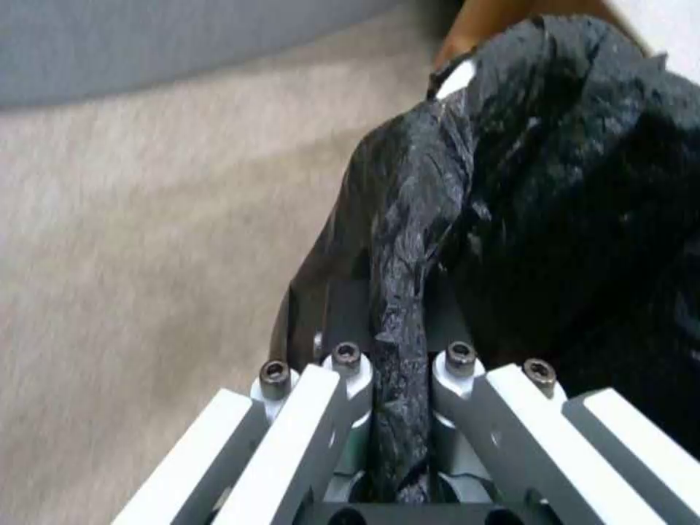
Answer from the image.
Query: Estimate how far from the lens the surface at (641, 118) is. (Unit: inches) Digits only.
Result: 5.7
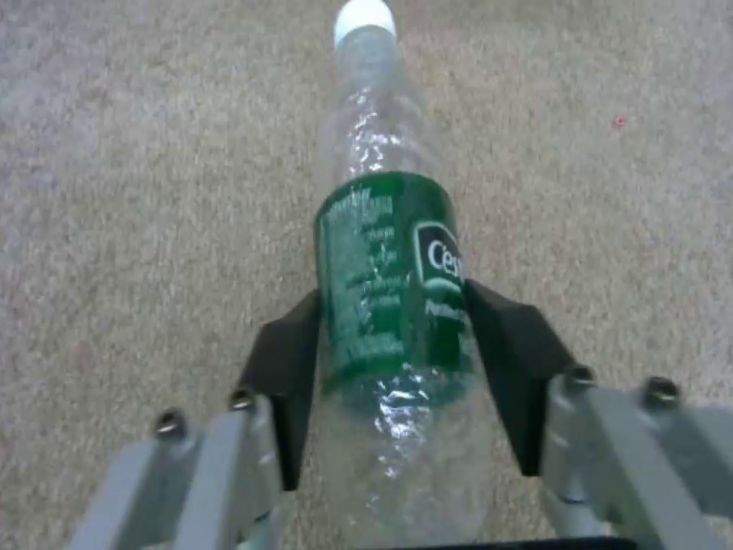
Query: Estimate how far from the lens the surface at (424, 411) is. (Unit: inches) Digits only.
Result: 3.7
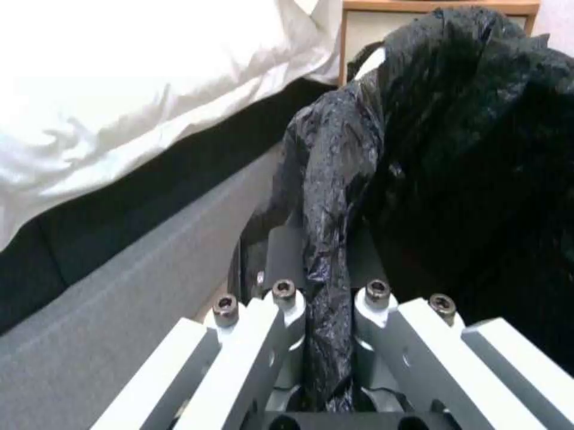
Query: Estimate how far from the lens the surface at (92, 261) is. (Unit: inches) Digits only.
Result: 17.8
